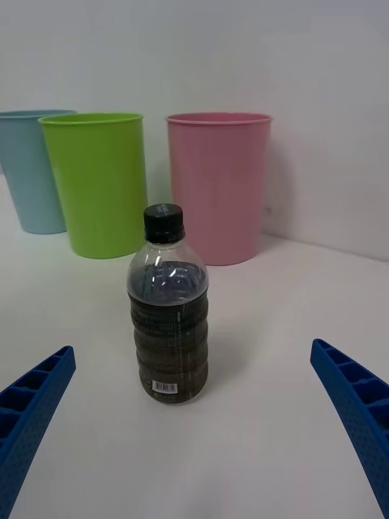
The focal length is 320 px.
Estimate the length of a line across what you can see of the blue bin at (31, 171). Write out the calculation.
Physical size ~ 26.2 cm
Opposite edges: (36, 110), (36, 233)
Apparent size = 233 - 110 = 123 px
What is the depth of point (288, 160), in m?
0.56
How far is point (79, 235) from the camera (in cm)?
54.5
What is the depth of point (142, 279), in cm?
24.8
